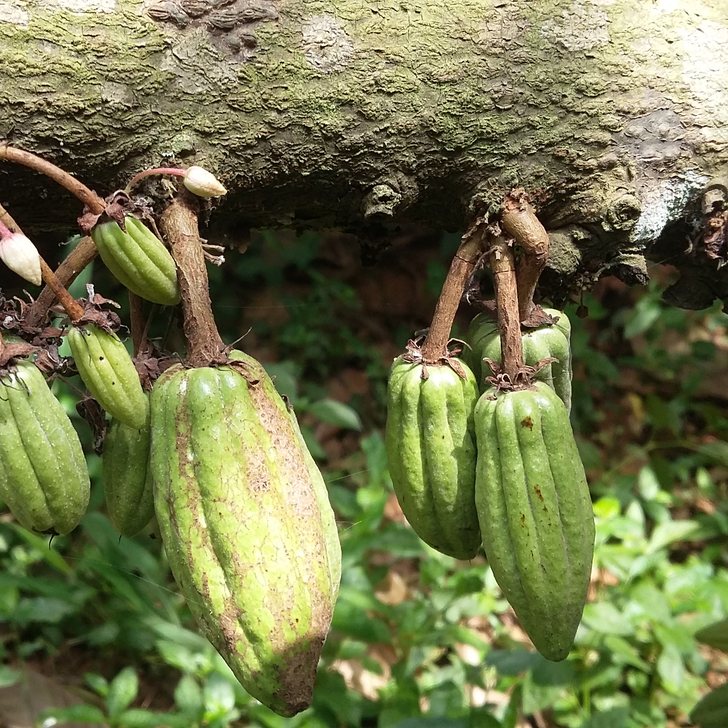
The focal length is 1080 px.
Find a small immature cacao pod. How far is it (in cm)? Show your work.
Location: (246, 525)
Edges: (205, 367), (293, 714)
Size in pixels = sqrt((293 - 205)**2 + (714 - 367)**2) = 358 px
Actual size ~ 7.3 cm
Distance from the camera = focal length * actual size / size in pixels = 1080 * 7.3 / 358 = 22.0 cm
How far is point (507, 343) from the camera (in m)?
0.240
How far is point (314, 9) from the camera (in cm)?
23.6
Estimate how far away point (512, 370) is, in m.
0.237
